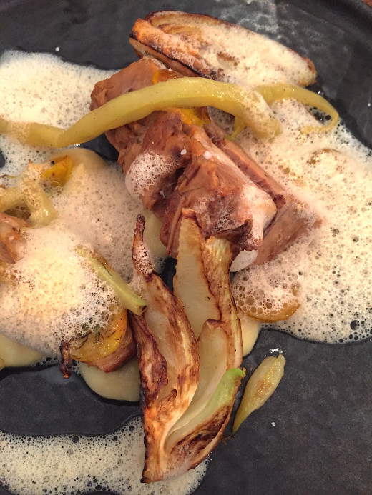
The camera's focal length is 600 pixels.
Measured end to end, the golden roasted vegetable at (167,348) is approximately 7.9 centimeters.
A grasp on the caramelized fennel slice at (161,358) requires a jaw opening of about 1.7 centimeters.
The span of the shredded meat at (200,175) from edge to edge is 3.8 centimeters.
